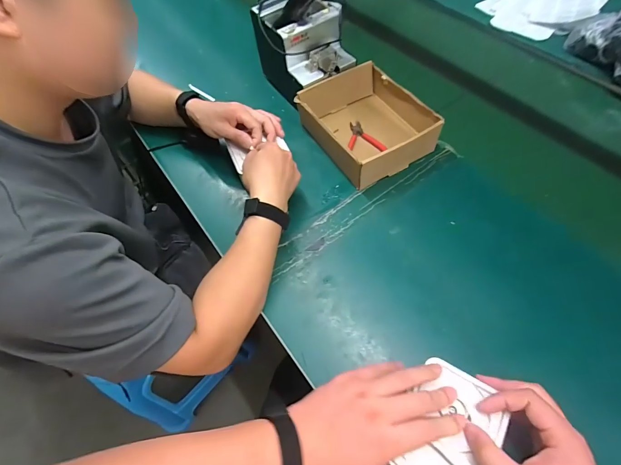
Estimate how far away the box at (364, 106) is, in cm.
62.2
